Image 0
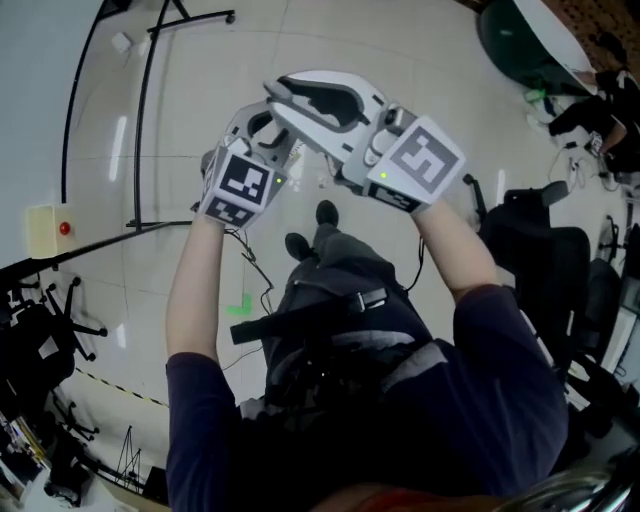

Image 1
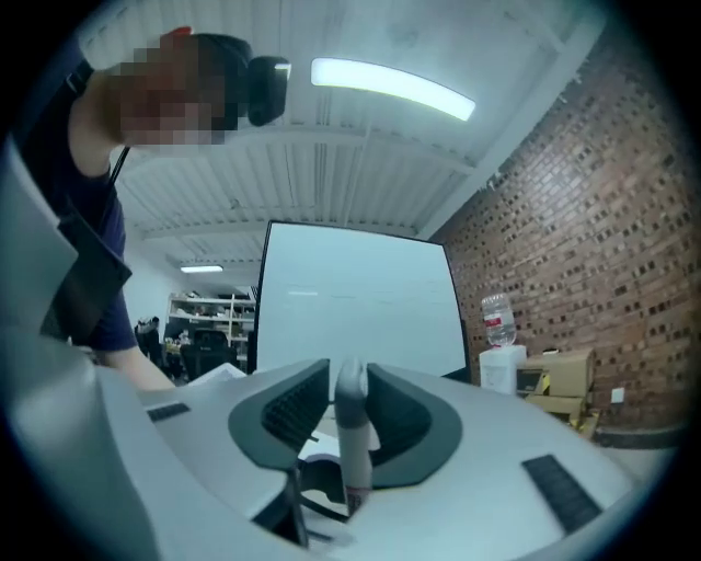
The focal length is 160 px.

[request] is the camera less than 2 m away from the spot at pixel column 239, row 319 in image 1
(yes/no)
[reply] no
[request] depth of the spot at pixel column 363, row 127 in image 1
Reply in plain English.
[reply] It's roughly 1.29 m from the lens.
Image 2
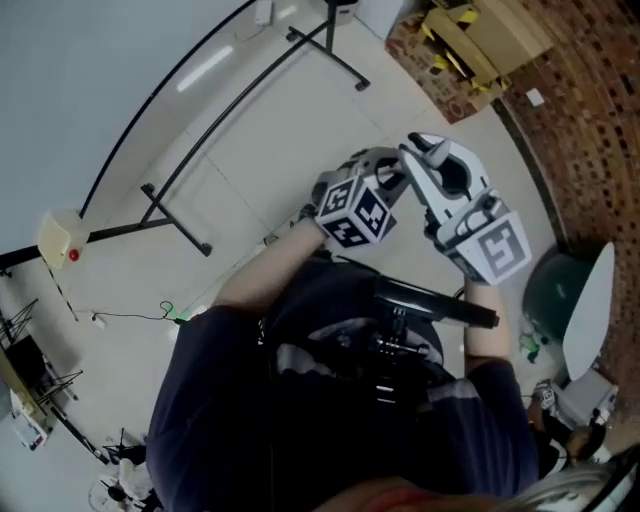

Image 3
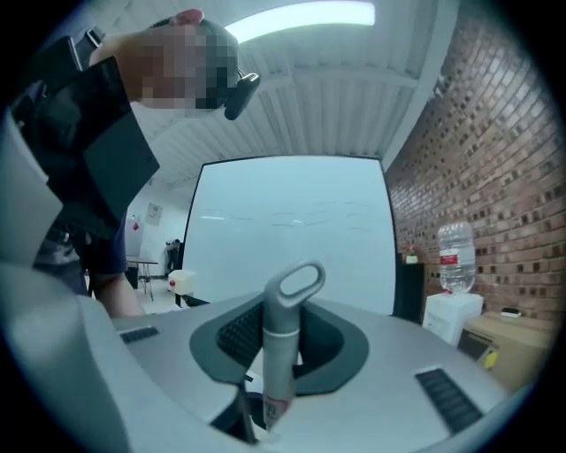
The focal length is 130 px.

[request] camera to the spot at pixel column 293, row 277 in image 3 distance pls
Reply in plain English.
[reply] I'd say 0.59 m.
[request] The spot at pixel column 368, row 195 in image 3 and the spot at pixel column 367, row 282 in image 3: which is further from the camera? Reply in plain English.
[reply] I'd go with the spot at pixel column 368, row 195 in image 3.
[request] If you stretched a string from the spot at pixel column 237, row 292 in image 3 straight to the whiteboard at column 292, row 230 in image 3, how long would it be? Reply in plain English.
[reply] Approximately 0.41 m.
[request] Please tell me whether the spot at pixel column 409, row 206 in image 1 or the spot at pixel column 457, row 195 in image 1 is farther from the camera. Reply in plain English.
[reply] The spot at pixel column 409, row 206 in image 1 lies farther out.
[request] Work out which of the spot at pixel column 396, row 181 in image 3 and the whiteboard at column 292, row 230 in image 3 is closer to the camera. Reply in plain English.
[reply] Closer: the whiteboard at column 292, row 230 in image 3
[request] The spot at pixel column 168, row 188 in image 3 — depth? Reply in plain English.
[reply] Close to 3.46 m.
